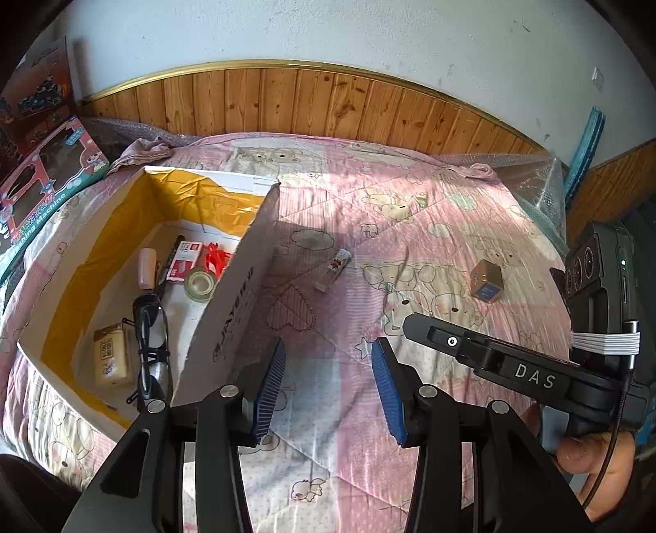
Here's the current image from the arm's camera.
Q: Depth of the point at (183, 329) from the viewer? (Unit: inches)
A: 10.8
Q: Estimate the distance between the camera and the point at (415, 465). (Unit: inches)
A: 8.5
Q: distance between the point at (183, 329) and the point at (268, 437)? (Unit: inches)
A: 6.5
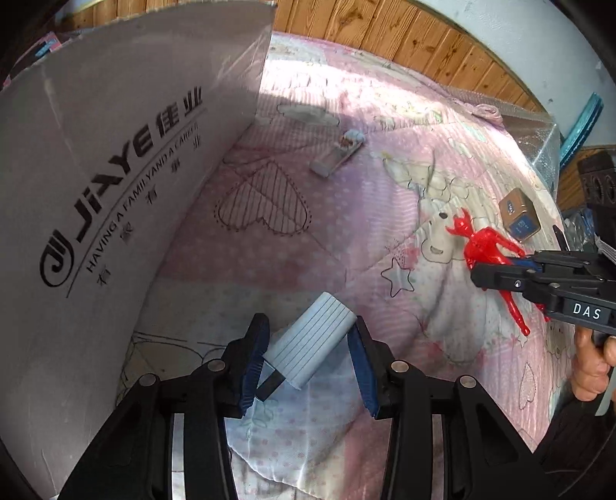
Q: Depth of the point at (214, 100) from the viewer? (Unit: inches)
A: 4.1
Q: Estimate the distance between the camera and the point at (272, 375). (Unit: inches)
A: 4.2
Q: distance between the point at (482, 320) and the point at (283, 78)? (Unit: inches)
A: 14.5
